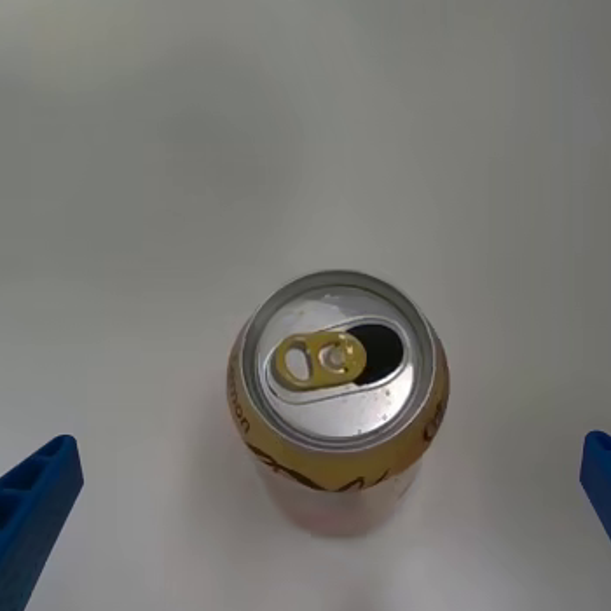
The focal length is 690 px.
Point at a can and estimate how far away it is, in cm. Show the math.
Pixel: (337, 400)
Opposite edges: (232, 349), (426, 446)
Apparent size = √((426 − 232)² + (446 − 349)²) = 217 px
True size ≈ 6.1 cm
Distance from the camera = focal length × true size ÷ apparent size = 690 × 6.1 ÷ 217 = 19.4 cm
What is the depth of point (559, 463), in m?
0.304
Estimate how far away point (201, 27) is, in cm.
43.6
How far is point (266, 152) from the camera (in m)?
0.387
